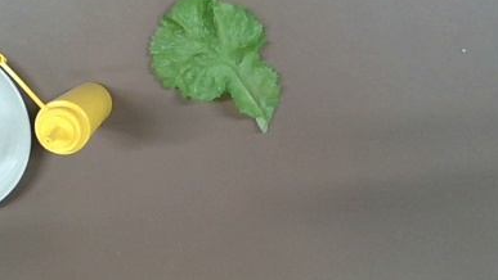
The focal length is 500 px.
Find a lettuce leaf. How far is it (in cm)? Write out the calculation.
Pixel: (207, 39)
Opposite edges: (159, 27), (279, 81)
Apparent span = sqrt((279 - 159)^2 + (81 - 27)^2) = 132 px
Actual span: about 14.2 cm
Depth = focal length * actual span / apparent span = 500 * 14.2 / 132 = 53.8 cm
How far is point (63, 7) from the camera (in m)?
0.536
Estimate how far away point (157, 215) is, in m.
0.581
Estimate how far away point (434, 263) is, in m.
0.588
